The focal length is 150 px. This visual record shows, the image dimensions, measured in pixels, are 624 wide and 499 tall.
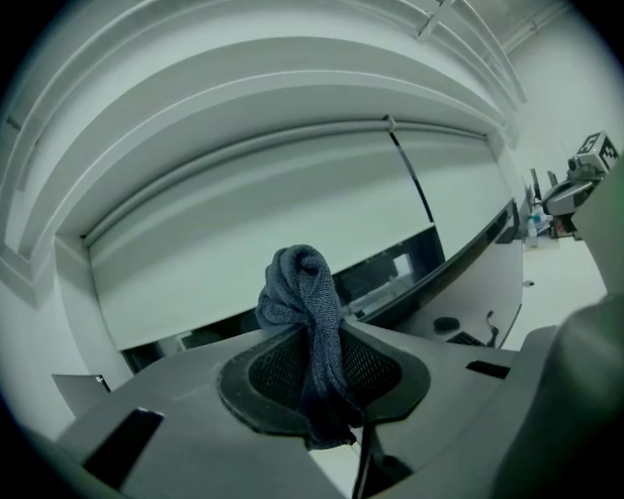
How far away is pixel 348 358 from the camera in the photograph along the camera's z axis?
0.085m

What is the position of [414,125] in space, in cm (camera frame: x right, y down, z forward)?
(60.3, -74.1, 65.1)

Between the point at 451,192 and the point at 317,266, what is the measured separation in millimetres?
1095

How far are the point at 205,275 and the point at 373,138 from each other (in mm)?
952

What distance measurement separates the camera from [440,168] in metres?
0.694

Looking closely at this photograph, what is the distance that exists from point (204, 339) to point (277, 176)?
0.696m

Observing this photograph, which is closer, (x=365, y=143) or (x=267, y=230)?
(x=267, y=230)

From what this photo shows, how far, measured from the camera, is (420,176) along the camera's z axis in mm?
658

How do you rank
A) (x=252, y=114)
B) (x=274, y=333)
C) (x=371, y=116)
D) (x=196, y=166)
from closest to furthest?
(x=274, y=333) < (x=252, y=114) < (x=196, y=166) < (x=371, y=116)

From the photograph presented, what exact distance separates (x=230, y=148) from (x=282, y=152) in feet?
0.681

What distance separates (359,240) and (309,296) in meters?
0.529

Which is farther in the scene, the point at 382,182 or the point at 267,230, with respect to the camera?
the point at 382,182

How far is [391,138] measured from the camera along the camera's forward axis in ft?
2.122

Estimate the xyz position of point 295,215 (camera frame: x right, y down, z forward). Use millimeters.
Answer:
(-59, -124, 550)

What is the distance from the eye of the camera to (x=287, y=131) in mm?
525

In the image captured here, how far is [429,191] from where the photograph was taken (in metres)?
0.662

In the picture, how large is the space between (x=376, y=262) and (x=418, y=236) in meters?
0.274

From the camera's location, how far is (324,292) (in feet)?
0.296

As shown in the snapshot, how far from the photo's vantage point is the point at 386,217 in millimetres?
607

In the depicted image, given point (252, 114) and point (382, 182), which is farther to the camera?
point (382, 182)

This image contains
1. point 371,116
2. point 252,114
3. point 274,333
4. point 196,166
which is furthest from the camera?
point 371,116

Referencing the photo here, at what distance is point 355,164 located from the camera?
601 millimetres

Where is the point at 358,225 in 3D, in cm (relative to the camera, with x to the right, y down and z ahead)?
(18.3, -9.4, 58.4)
